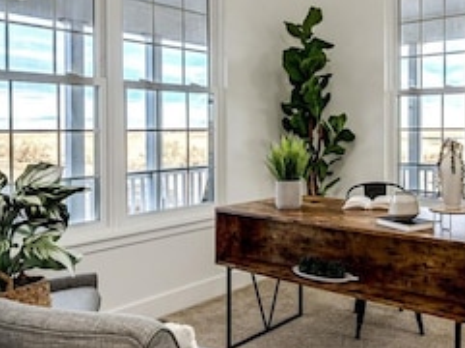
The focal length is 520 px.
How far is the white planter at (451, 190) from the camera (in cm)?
252.0
